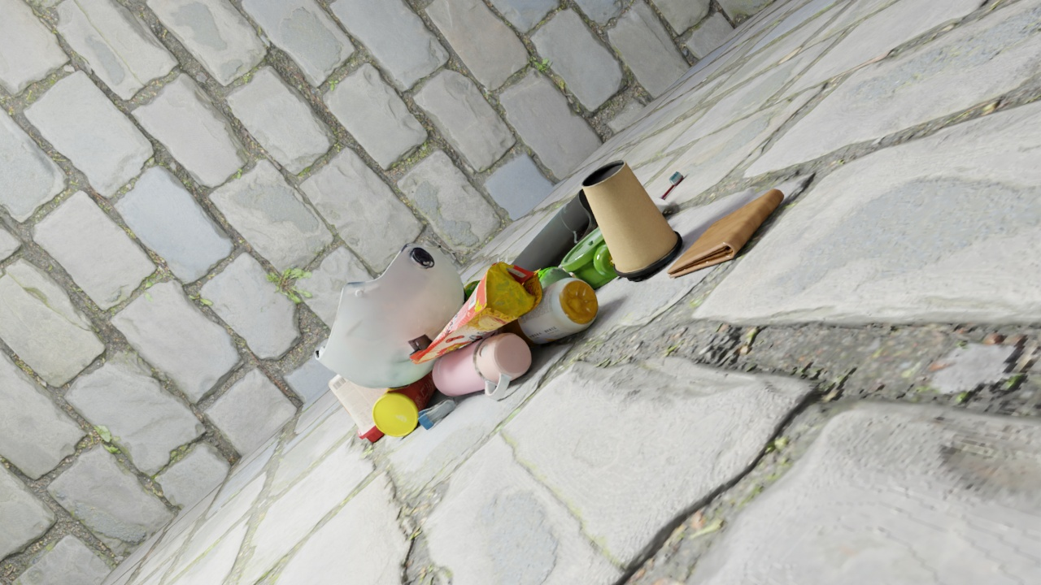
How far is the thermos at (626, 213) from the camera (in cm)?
92.1
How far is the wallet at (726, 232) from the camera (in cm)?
80.4
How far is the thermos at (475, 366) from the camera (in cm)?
100.0
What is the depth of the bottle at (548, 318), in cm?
97.5
